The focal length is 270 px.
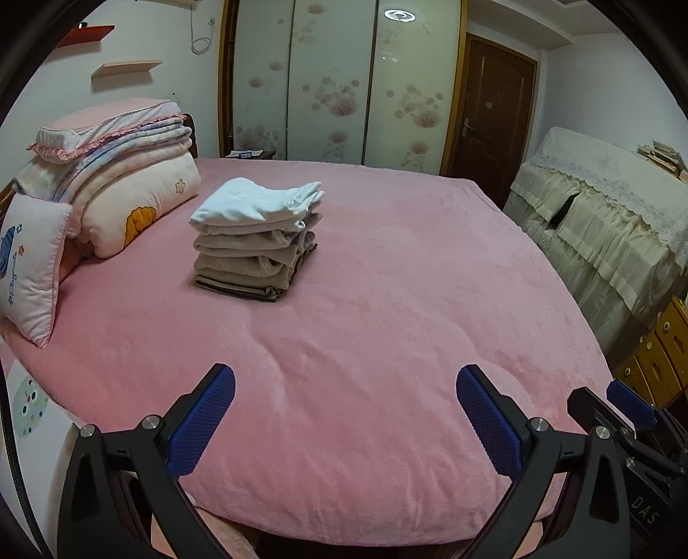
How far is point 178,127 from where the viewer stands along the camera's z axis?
30.43 inches

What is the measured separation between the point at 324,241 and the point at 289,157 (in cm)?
190.7

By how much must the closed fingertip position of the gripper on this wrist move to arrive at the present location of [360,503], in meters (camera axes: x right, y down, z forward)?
(0.022, 0.237, 0.128)

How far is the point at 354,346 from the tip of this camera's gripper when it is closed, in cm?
34.0

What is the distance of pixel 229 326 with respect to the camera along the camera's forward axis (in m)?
0.482

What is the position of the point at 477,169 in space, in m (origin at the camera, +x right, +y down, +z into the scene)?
(1.561, -1.427, 2.571)

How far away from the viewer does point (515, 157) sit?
237.3 centimetres

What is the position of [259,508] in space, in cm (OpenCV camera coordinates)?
(-10.9, 27.9, 24.1)

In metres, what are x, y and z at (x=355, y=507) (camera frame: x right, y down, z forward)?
(0.015, 0.275, 0.254)

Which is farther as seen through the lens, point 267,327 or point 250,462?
point 267,327

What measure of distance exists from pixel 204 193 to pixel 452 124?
6.708ft

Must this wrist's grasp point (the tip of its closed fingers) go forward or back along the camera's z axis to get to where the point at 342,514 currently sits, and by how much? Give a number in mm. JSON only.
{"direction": "forward", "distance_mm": 115}

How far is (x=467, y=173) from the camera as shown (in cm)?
263.0

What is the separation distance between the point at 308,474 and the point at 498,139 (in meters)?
3.365

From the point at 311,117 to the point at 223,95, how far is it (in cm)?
97.7

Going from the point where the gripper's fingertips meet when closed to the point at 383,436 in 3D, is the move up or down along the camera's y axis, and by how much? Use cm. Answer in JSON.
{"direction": "down", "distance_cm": 17.3}

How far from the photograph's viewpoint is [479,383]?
93 mm

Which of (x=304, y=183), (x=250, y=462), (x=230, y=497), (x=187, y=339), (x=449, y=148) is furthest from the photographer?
(x=449, y=148)

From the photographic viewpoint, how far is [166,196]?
2.711ft

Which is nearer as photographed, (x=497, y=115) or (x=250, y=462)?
(x=250, y=462)

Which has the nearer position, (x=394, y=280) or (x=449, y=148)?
(x=394, y=280)

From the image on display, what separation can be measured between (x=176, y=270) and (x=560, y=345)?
0.997 metres

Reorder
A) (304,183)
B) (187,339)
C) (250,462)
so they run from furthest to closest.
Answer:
(304,183) > (187,339) > (250,462)

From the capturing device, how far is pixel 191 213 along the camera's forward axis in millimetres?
887

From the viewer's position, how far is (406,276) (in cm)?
64.6

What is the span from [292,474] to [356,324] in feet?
0.980

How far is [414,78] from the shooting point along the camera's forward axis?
1625 millimetres
